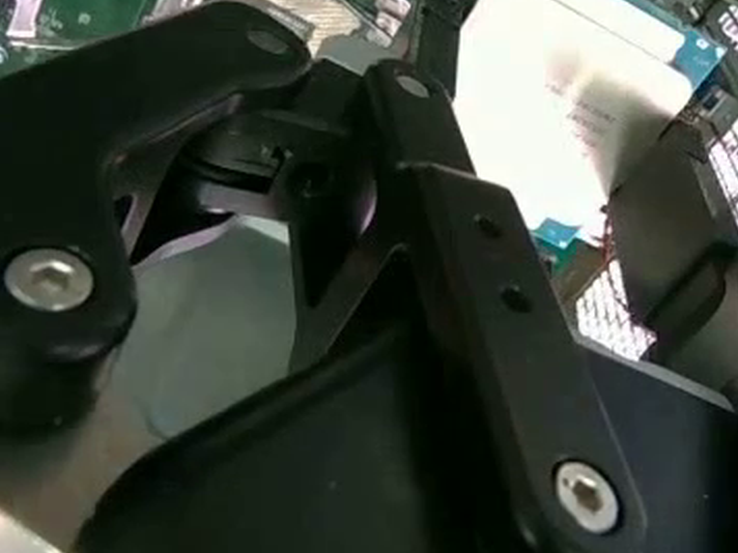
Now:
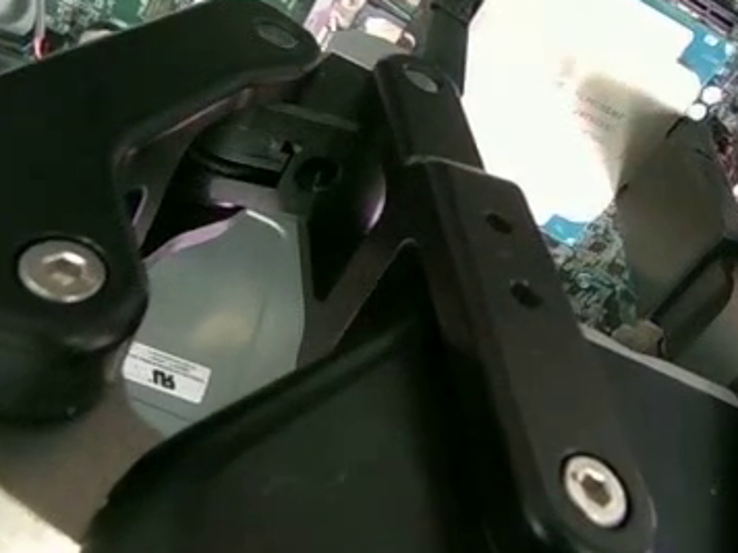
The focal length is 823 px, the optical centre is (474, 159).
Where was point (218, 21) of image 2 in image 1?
on the gripper
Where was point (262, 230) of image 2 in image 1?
hidden
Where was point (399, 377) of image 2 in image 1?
on the gripper
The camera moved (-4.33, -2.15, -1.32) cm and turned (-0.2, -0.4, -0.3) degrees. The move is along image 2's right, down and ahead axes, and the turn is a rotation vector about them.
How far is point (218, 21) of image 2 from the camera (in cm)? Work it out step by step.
Same point in image 1: it moves with the camera, so can't triangulate
Estimated depth ≈ 10.6 cm
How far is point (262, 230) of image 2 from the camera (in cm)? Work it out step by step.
Same point in image 1: hidden, so can't triangulate
Estimated depth ≈ 37.0 cm
